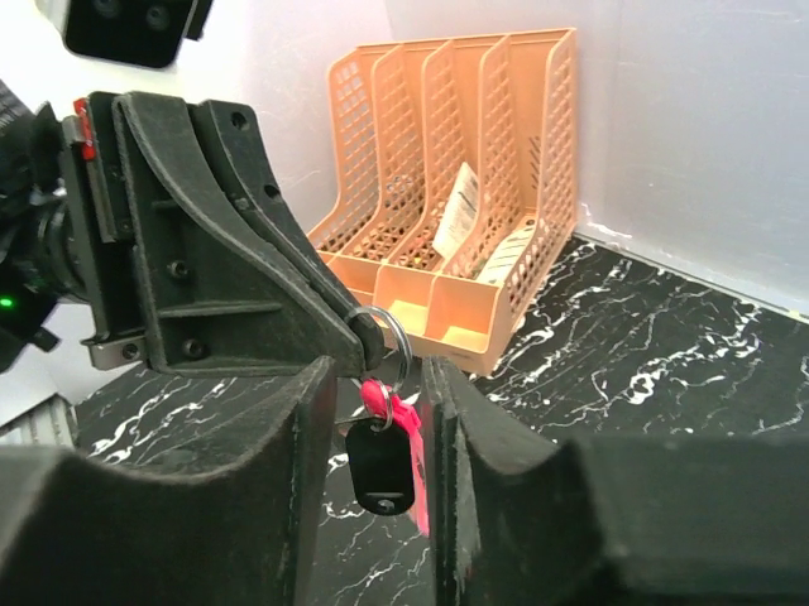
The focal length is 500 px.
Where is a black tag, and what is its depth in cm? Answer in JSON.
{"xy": [381, 466], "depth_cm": 15.1}
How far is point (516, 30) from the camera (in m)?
0.65
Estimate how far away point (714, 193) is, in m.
0.56
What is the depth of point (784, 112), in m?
0.47
